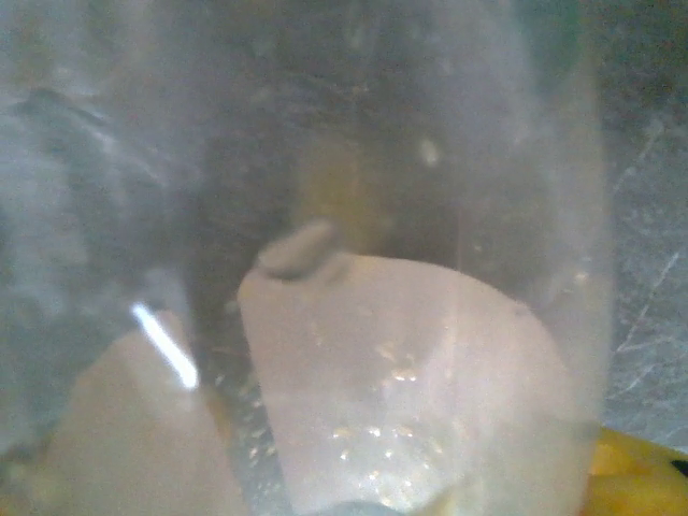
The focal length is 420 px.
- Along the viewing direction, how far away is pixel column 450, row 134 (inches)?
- 2.5 inches, roughly.
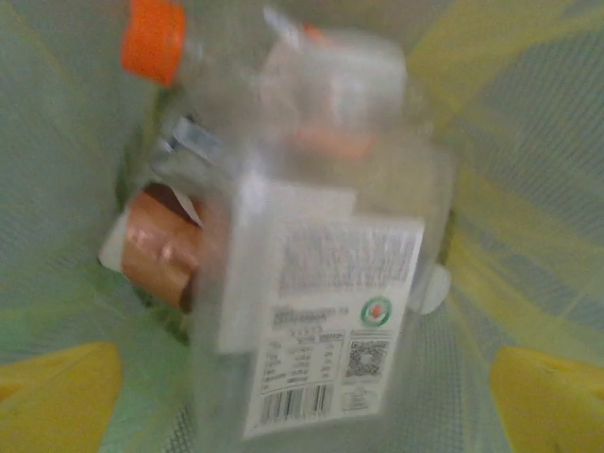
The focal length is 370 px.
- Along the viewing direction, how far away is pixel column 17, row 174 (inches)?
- 5.0 inches, roughly.
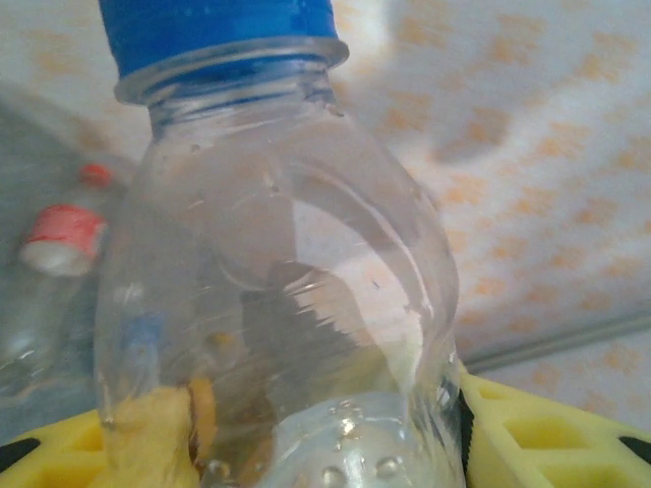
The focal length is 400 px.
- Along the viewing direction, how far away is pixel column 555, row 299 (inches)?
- 26.8 inches, roughly.
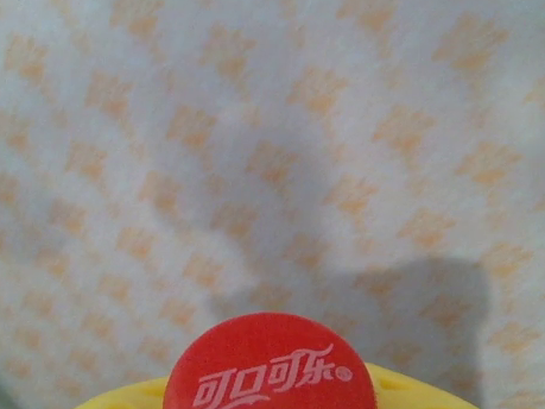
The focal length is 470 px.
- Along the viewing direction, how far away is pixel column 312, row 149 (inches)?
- 19.2 inches, roughly.
